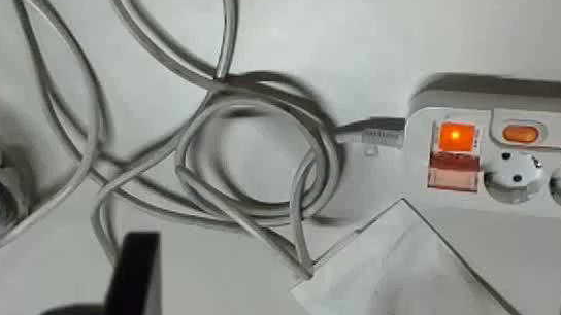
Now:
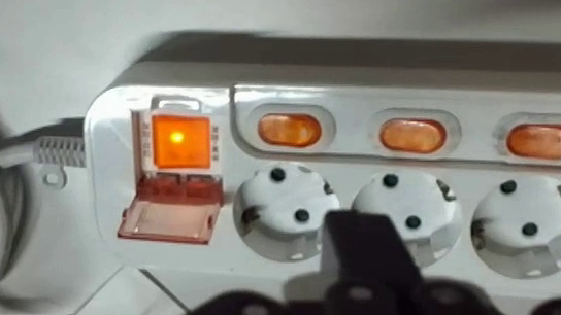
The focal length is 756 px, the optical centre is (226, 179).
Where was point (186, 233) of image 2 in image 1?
[463, 186]
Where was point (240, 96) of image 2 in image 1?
[496, 115]
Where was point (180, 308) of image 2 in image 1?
[431, 228]
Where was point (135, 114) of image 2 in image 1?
[433, 122]
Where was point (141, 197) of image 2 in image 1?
[432, 165]
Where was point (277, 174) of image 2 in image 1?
[506, 155]
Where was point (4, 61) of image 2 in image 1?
[343, 84]
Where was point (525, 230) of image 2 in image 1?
out of view
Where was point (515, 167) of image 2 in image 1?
out of view
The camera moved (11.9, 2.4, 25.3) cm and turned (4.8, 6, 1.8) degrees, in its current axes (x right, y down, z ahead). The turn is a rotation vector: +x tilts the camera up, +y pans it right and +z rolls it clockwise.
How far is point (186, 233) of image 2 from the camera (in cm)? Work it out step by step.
Match in image 1: (463, 186)
Lens distortion: small
Without the rotation = (463, 186) rotated by (-4.8, -6, -1.8) degrees = (380, 242)
Shift in x = 380 - 186 = 194 px
Pixels from centre = 380 - 226 = 154 px
Depth = (focal length * move right - pixels from centre * move ahead) / shift = (756 * 11.9 - 154 * 25.3) / 194 = (8996.4 - 3896.2) / 194 = 5100.2 / 194 = 26.3 cm
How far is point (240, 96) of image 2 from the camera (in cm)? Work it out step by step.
Match in image 1: (496, 115)
Lens distortion: small
Without the rotation = (496, 115) rotated by (-4.8, -6, -1.8) degrees = (408, 173)
Shift in x = 408 - 240 = 168 px
Pixels from centre = 408 - 226 = 182 px
Depth = (focal length * move right - pixels from centre * move ahead) / shift = (756 * 11.9 - 182 * 25.3) / 168 = (8996.4 - 4604.6) / 168 = 4391.8 / 168 = 26.1 cm
